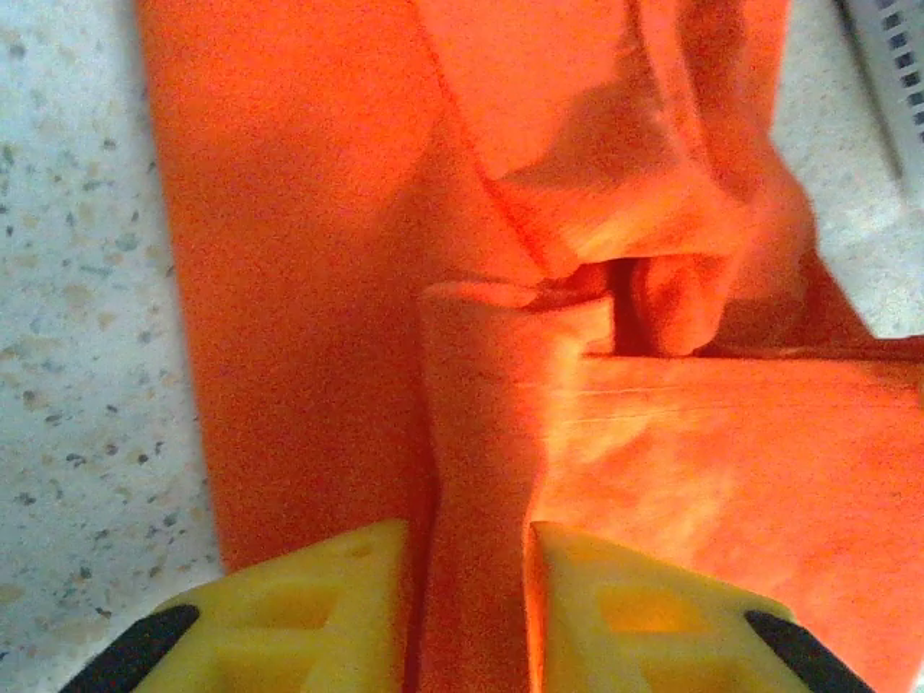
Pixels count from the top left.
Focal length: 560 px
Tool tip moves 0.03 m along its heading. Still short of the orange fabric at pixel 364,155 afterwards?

yes

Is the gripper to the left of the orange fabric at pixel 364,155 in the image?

no

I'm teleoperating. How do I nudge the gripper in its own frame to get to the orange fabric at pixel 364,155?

0.023 m left / 0.054 m up / 0.059 m forward

